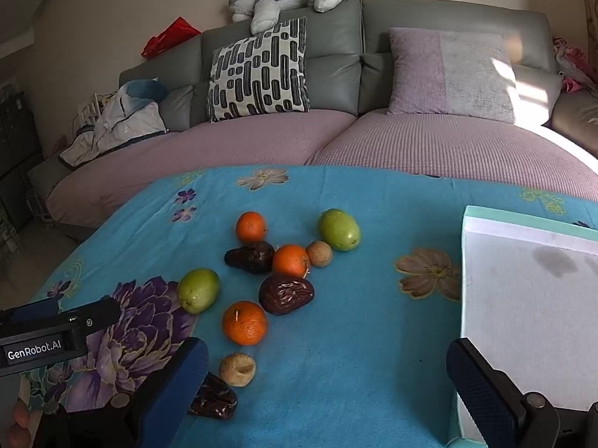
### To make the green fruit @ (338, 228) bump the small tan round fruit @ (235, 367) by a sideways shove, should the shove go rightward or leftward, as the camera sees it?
leftward

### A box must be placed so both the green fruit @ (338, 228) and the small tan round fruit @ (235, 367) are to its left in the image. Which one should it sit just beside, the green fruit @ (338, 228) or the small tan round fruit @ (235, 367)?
the green fruit

